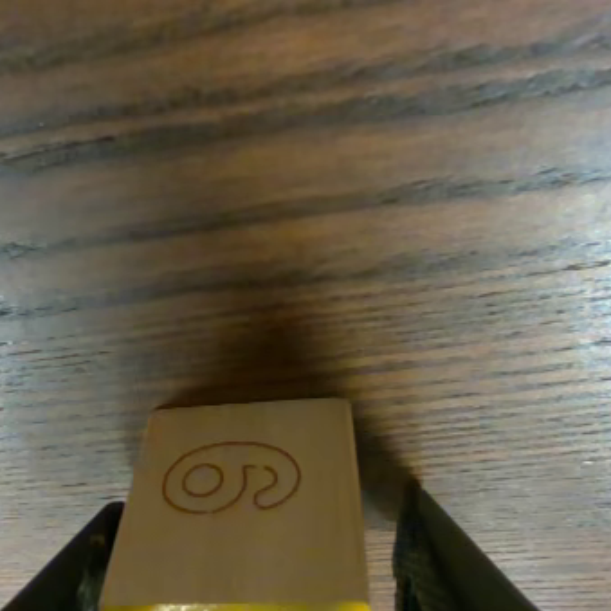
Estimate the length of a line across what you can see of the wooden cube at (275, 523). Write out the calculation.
Real span ≈ 2.9 cm
Opposite edges: (121, 523), (361, 523)
Span in pixels = 361 − 121 = 240 px
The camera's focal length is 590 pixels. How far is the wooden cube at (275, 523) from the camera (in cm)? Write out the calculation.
Distance from the camera = focal length × real span ÷ span in pixels = 590 × 2.9 ÷ 240 = 7.1 cm
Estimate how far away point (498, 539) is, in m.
0.10
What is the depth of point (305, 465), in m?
0.07
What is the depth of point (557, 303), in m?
0.07
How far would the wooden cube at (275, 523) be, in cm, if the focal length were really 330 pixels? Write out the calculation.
Distance from the camera = focal length × real span ÷ span in pixels = 330 × 2.9 ÷ 240 = 4.0 cm
